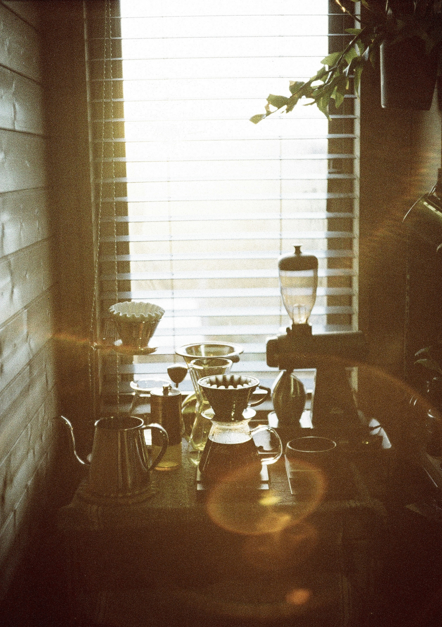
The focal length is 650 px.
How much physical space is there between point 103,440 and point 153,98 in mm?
1162

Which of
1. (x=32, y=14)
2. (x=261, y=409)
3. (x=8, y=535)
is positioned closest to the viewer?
(x=8, y=535)

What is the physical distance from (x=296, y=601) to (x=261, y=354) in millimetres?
883

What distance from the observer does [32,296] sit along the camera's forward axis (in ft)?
5.82

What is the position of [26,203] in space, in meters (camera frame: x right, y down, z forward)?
(-0.52, -0.30, 1.74)

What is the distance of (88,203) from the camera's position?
209 cm

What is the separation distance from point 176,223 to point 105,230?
25cm

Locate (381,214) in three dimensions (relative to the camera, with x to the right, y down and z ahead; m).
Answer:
(0.53, -0.33, 2.13)

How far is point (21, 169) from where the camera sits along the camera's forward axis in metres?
1.69

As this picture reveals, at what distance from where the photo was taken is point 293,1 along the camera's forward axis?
213 centimetres

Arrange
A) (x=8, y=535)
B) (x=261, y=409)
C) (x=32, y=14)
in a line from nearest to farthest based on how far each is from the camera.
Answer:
(x=8, y=535)
(x=32, y=14)
(x=261, y=409)

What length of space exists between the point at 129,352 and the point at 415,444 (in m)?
0.92

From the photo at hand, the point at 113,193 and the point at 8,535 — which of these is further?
the point at 113,193

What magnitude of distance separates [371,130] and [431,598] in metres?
1.40

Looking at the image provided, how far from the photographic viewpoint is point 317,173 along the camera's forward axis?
7.32ft

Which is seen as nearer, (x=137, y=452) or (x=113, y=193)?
(x=137, y=452)

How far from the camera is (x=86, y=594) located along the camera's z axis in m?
1.59

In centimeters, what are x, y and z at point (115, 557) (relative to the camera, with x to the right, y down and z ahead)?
(-26, 60, 160)

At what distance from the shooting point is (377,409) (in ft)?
7.23

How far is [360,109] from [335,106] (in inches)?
4.6

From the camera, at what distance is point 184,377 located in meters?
1.87

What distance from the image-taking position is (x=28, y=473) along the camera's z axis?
1714mm
